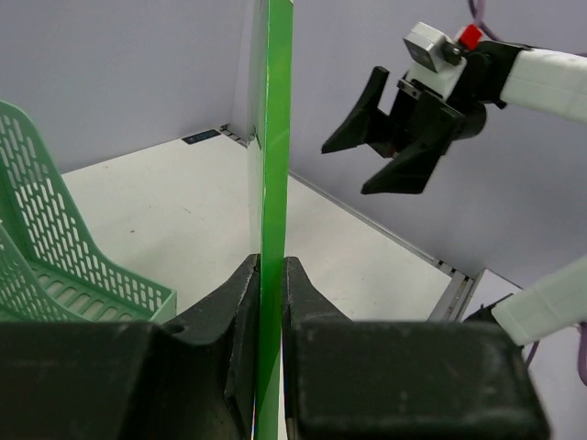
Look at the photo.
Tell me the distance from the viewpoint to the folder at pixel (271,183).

Its depth is about 124 mm.

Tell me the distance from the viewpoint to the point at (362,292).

Its depth is about 641 mm.

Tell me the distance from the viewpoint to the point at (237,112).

Its depth is about 992 mm.

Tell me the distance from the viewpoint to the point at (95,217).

Its depth is about 640 mm.

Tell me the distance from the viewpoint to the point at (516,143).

Its depth is about 623 mm.

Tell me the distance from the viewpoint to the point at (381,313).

Its depth is about 613 mm.

